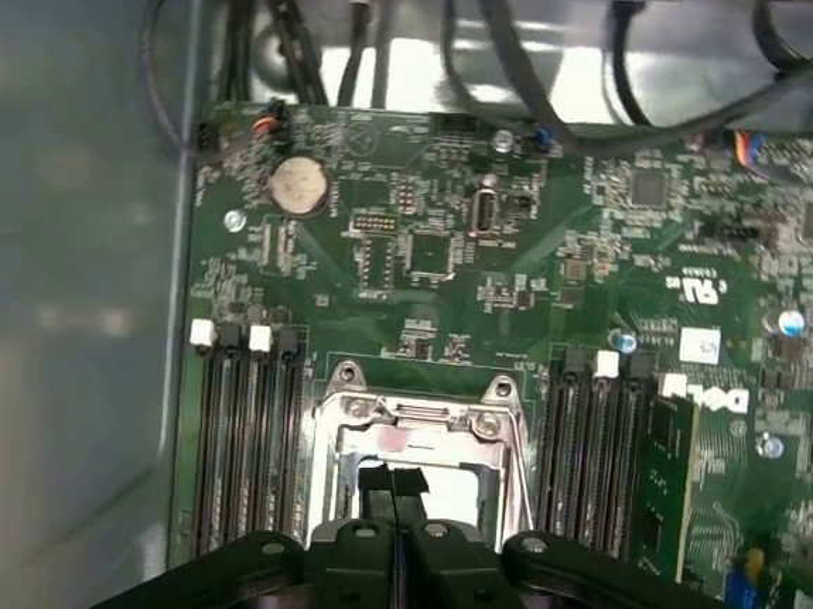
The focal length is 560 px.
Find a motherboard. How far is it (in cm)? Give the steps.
Pixel: (597, 318)
Edge pixels: (493, 535), (518, 129)
Span in pixels = √((518 − 493)² + (535 − 129)²) = 407 px
Physical span ≈ 14.6 cm
Depth = focal length × physical span ÷ span in pixels = 560 × 14.6 ÷ 407 = 20.1 cm
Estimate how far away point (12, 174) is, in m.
0.11
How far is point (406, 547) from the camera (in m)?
0.11
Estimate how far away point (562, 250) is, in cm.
19.9
